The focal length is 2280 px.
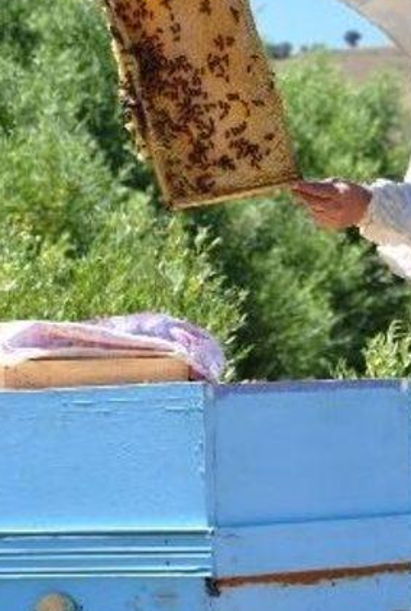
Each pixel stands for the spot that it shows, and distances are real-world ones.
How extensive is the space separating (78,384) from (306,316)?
23.8 feet

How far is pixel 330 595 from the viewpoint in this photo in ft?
14.8

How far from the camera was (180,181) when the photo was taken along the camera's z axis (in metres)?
4.79

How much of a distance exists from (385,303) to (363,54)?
4441 centimetres

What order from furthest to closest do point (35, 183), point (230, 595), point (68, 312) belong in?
point (35, 183) > point (68, 312) > point (230, 595)

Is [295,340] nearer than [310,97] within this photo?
Yes

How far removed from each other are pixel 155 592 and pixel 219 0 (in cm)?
126

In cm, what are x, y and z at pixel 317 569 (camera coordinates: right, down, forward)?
(22, 51, 444)

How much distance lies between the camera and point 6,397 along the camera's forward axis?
4501 mm

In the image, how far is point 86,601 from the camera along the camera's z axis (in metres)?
4.44

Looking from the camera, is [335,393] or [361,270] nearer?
[335,393]

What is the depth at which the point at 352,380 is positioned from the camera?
14.8ft

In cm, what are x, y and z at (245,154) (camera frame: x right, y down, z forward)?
(8, -32, 474)

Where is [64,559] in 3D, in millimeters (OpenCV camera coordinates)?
(-273, 493, 4442)

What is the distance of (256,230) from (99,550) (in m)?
8.15

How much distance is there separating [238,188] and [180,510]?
2.49 feet

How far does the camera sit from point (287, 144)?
476cm

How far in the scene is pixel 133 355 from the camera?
4.53m

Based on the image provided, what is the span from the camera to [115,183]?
10.8 metres

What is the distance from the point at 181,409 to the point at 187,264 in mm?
5181

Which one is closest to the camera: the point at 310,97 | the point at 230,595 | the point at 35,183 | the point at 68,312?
the point at 230,595

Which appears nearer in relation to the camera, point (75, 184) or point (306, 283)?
point (75, 184)

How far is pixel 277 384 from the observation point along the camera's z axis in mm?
4413
